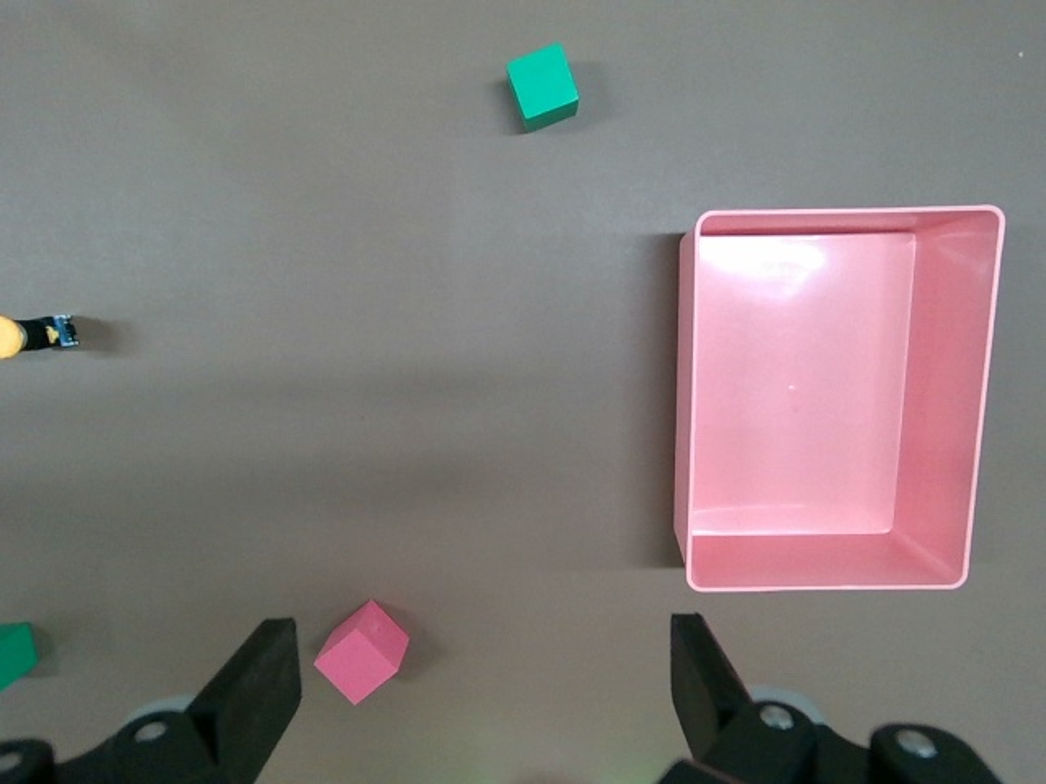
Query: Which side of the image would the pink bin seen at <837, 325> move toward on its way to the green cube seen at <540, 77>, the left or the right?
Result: left
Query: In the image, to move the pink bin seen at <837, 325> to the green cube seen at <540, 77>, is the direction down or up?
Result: up
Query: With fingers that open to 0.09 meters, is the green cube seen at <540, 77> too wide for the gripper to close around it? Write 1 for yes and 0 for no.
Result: 0
